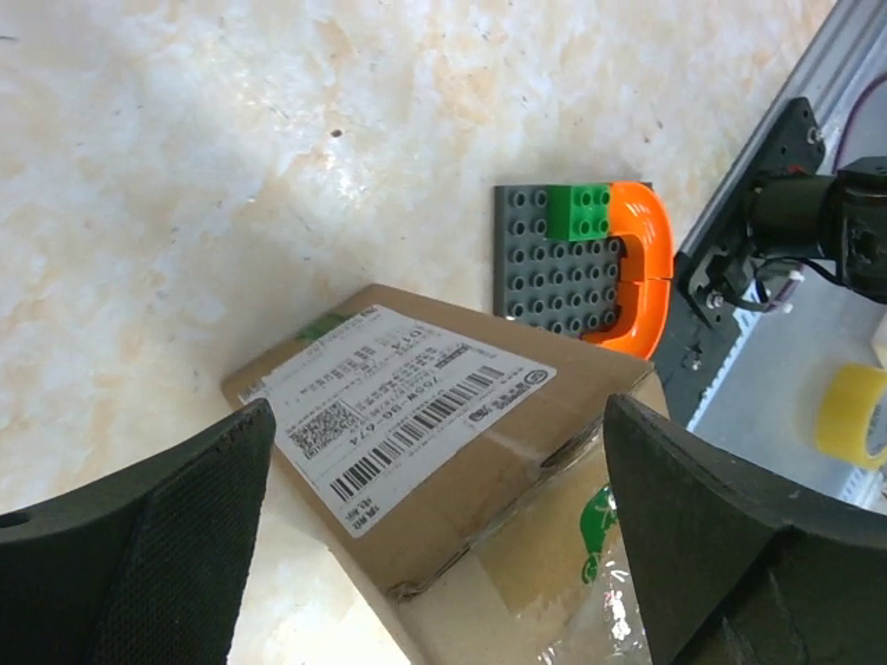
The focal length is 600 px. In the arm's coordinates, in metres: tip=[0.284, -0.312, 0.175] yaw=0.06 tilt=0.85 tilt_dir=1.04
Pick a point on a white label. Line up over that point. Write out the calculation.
White label: pixel (390, 394)
Spot straight below the gripper: (259, 318)
Gap right in the picture ≈ 0.016 m
Gap up in the picture ≈ -0.014 m
Picture right, in the arm's axes = (cos(yaw), sin(yaw)) = (cos(0.06), sin(0.06)) = (0.998, 0.060)
Picture up, in the arm's axes = (-sin(yaw), cos(yaw)) = (-0.060, 0.998)
Move = gap right * picture right + gap up * picture up = 0.016 * (0.998, 0.060) + (-0.014) * (-0.060, 0.998) = (0.017, -0.013) m
Target = tip + move = (0.284, -0.312) + (0.017, -0.013) = (0.301, -0.325) m
Length of the move = sqrt(0.017^2 + (-0.013)^2) = 0.021 m
Lined up before the move (within 0.02 m)? 0.021 >= 0.02, so no
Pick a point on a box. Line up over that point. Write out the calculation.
Box: pixel (438, 401)
Spot straight below the gripper: (259, 318)
Gap right in the picture ≈ 0.022 m
Gap up in the picture ≈ -0.011 m
Picture right, in the arm's axes = (cos(yaw), sin(yaw)) = (cos(0.06), sin(0.06)) = (0.998, 0.060)
Picture up, in the arm's axes = (-sin(yaw), cos(yaw)) = (-0.060, 0.998)
Move = gap right * picture right + gap up * picture up = 0.022 * (0.998, 0.060) + (-0.011) * (-0.060, 0.998) = (0.023, -0.010) m
Target = tip + move = (0.284, -0.312) + (0.023, -0.010) = (0.307, -0.322) m
Length of the move = sqrt(0.023^2 + (-0.010)^2) = 0.025 m
Lined up before the move (within 0.02 m)? 0.025 >= 0.02, so no
